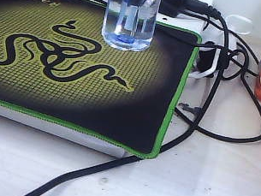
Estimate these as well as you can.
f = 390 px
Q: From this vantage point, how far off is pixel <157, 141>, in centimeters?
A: The distance between the lens and pixel <157, 141> is 31.5 centimeters.
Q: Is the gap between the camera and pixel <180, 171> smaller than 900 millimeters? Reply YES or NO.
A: YES.
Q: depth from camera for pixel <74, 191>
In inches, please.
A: Pixel <74, 191> appears at a camera distance of 13.5 inches.
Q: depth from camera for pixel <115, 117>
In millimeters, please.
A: Pixel <115, 117> appears at a camera distance of 327 millimeters.
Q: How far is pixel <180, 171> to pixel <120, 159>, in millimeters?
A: distance from pixel <180, 171> to pixel <120, 159> is roughly 61 millimeters
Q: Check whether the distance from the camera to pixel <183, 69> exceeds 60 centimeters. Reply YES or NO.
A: NO.
